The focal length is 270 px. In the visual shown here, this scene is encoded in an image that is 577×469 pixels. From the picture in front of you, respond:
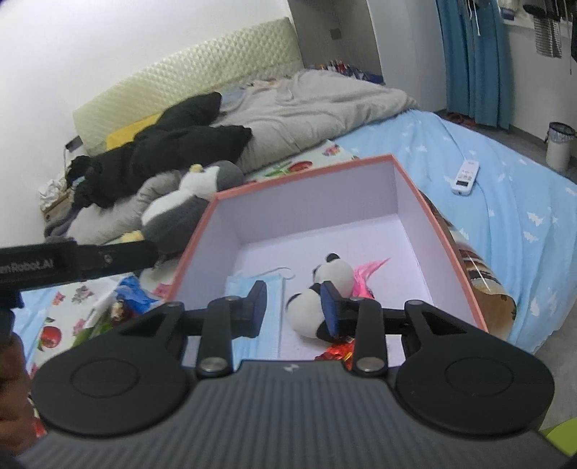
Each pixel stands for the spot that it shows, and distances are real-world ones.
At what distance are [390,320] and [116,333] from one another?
0.293 feet

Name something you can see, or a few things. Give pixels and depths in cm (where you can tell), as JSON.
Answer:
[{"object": "waste bin", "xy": [559, 146]}, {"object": "white wall", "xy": [108, 43], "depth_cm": 128.7}, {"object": "cream padded headboard", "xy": [188, 83], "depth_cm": 162.4}]

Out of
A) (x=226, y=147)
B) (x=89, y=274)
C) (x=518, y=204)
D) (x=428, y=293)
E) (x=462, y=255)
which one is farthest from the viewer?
(x=226, y=147)

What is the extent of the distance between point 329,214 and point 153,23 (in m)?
2.011

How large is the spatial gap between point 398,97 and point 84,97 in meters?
2.125

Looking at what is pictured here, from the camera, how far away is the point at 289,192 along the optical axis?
1.426ft

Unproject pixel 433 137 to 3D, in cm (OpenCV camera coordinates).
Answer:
(38.5, -23.5, 63.8)

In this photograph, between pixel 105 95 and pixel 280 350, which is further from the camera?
pixel 105 95

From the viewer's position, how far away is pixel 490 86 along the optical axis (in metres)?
1.425

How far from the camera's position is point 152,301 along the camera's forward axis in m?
0.350

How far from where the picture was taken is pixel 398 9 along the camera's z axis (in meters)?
1.349

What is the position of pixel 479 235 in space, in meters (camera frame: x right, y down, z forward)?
(0.294, 0.018, 0.349)

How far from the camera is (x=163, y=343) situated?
61 mm

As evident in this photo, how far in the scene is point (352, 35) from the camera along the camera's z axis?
64.68 inches

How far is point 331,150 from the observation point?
2.353 feet

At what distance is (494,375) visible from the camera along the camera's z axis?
4.2 centimetres

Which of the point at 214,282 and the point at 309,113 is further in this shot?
the point at 309,113

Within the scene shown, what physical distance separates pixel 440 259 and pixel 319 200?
235 millimetres
